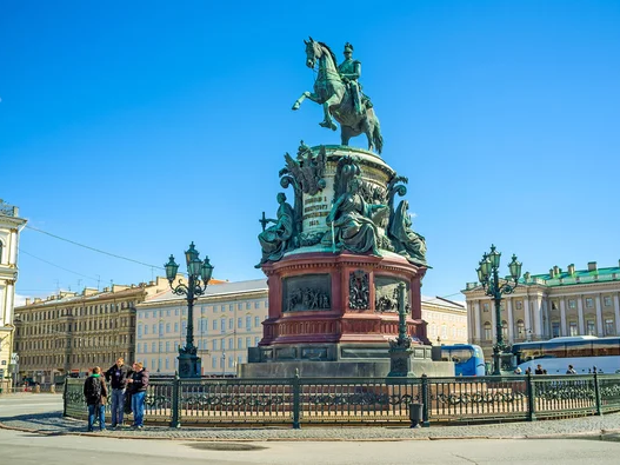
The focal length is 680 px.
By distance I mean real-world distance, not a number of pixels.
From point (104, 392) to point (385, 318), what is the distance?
423 inches

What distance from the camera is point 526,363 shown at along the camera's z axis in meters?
53.3

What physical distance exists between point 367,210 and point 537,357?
105ft

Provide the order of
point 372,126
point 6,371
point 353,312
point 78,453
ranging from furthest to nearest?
1. point 6,371
2. point 372,126
3. point 353,312
4. point 78,453

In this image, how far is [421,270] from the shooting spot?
93.5 feet

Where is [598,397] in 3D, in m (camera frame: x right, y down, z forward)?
(8.94, 5.11, 20.84)

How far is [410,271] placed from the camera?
27156mm

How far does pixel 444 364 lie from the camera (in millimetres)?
24391

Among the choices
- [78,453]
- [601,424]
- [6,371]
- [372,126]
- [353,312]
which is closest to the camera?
[78,453]

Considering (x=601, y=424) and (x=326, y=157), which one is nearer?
(x=601, y=424)

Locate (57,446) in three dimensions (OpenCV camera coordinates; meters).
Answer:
(-5.32, 4.51, 14.34)

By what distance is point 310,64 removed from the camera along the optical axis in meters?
28.7

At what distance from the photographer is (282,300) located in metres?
26.5

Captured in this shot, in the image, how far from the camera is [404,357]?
805 inches

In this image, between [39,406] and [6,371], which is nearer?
[39,406]

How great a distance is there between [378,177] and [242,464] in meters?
18.1

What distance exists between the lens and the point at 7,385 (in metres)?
63.5

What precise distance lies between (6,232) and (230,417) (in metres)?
55.7

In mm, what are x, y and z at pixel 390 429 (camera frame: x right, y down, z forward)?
(2008, 4927, 16938)

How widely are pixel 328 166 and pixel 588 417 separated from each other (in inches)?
521

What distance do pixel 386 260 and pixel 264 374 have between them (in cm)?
632

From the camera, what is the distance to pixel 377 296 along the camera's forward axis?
84.0ft

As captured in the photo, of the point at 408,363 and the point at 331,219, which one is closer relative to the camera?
the point at 408,363
